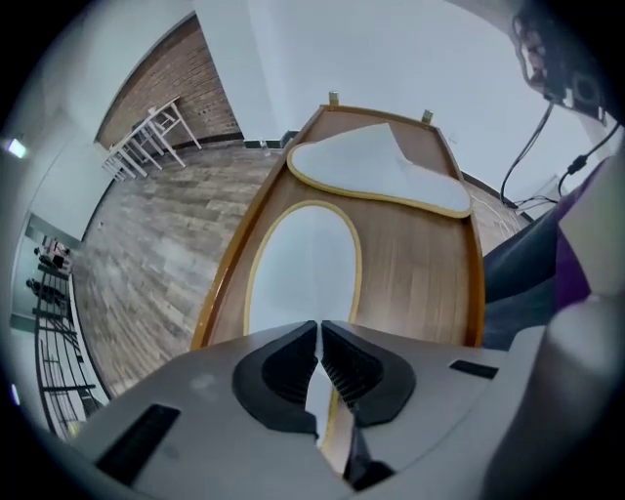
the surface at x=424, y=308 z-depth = 0.121 meters
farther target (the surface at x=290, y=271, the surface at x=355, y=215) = the surface at x=355, y=215
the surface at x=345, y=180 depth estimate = 0.172 meters
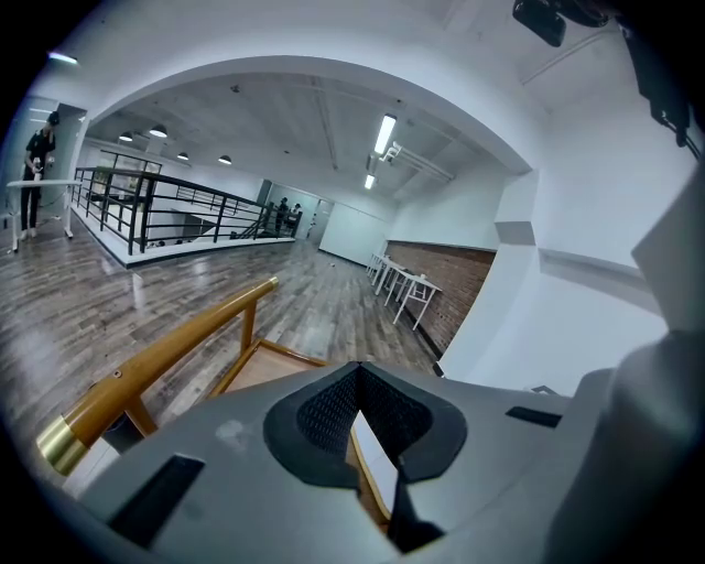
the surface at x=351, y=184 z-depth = 5.191 meters
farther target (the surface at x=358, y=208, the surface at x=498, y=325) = the surface at x=358, y=208
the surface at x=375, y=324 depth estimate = 2.238 meters
